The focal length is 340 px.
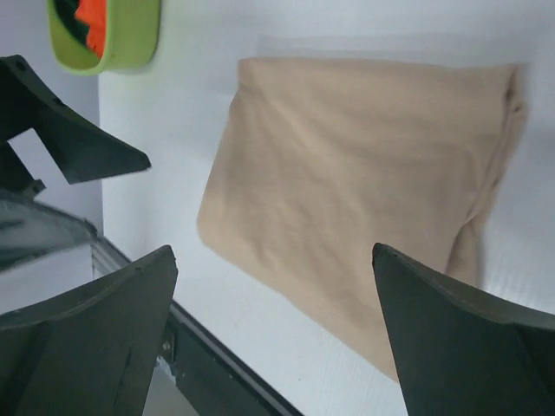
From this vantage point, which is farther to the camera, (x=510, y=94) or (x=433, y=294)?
(x=510, y=94)

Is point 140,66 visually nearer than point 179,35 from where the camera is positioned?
No

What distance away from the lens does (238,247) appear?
0.341m

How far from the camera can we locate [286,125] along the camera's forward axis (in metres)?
0.329

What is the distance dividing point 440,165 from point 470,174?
0.067ft

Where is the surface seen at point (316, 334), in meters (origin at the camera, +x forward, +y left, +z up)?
(0.350, -0.040, -0.127)

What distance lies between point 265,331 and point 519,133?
0.323 meters

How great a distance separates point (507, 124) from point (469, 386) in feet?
0.632

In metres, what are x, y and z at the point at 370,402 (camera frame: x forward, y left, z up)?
(0.315, -0.087, -0.178)

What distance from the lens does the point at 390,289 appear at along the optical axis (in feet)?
0.414

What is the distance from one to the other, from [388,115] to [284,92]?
4.49 inches

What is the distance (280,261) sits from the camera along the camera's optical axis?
320mm

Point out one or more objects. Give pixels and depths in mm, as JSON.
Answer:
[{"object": "lime-green plastic tub", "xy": [108, 34], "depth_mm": 417}]

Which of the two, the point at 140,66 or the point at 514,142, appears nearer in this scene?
the point at 514,142

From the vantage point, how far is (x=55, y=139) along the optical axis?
0.260 m

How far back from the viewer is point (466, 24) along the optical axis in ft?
0.717

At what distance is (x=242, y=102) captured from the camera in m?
0.352

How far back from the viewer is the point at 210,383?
1.689 ft
